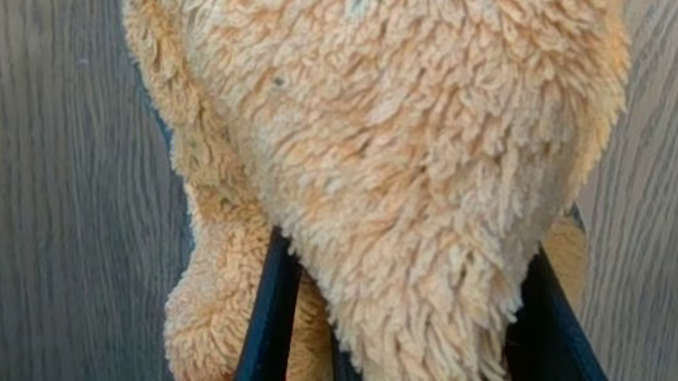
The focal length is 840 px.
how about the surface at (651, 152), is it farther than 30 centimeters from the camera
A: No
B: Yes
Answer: B
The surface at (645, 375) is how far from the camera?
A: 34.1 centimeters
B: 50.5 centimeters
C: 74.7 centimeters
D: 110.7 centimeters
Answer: B
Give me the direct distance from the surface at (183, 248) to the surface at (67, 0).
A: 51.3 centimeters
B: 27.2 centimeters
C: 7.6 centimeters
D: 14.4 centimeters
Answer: D
